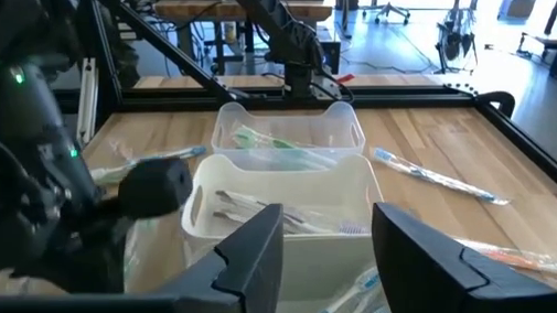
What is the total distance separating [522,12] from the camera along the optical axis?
3858 millimetres

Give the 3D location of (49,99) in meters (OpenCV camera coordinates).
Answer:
(-0.164, -0.041, 0.268)

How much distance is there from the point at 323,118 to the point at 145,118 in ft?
1.099

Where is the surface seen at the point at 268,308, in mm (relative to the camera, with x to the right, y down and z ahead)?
(-2, 34, 80)

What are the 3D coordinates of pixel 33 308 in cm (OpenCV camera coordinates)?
(-2.4, 1.5, 3.6)

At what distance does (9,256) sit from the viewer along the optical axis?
210mm

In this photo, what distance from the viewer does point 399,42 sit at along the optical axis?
3761 millimetres

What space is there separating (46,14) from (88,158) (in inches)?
14.71

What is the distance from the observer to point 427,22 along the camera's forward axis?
14.501ft

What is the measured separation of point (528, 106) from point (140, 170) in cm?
313.4

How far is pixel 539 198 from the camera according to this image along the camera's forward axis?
0.473m

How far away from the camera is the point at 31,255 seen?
0.701 feet

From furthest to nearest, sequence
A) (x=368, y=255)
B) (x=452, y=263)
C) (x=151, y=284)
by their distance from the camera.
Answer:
(x=151, y=284)
(x=368, y=255)
(x=452, y=263)

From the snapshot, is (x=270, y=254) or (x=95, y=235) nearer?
(x=270, y=254)

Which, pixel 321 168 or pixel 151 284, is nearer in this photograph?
pixel 151 284

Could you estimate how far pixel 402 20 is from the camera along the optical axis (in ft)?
14.727

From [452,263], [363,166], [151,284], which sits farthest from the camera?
[363,166]

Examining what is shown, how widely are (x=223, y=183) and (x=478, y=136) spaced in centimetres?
46.3

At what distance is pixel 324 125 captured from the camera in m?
0.599

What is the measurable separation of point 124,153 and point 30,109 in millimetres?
337

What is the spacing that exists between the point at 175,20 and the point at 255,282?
5.779 ft

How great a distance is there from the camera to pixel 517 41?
3548mm

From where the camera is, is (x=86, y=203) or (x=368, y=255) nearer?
(x=86, y=203)
